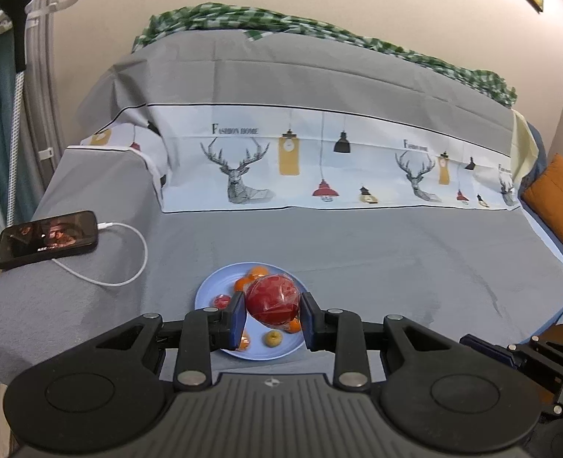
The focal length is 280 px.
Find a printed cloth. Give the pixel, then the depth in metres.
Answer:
[319,163], 0.780 metres

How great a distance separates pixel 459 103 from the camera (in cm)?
79.7

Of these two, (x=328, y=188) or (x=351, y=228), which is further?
(x=328, y=188)

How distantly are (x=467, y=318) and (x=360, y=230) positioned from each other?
34.3cm

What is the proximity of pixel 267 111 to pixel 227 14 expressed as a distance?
33.7 centimetres

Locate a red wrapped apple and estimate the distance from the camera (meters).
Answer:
[272, 299], 0.132 meters

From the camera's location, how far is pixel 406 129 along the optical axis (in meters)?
0.802

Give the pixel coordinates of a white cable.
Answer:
(146, 251)

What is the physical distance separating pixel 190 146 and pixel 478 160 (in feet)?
3.574

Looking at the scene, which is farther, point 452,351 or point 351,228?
point 351,228

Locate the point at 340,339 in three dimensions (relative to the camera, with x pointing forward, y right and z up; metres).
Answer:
(0.081, 0.019, -0.035)

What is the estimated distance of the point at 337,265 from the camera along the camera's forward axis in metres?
0.563

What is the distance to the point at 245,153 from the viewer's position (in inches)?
28.48

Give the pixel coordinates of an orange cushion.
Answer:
(553, 192)

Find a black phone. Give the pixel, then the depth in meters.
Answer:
(46, 239), 0.257 meters

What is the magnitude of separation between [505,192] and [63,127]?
1.878 m

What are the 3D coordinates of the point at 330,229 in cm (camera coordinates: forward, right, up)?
(65.5, 11.7, -0.1)

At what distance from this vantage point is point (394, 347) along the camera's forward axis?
0.253ft

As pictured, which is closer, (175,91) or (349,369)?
(349,369)

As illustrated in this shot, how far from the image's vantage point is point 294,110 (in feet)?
2.341

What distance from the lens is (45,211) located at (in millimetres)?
310

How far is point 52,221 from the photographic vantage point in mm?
282

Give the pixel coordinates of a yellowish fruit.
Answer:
(272, 338)
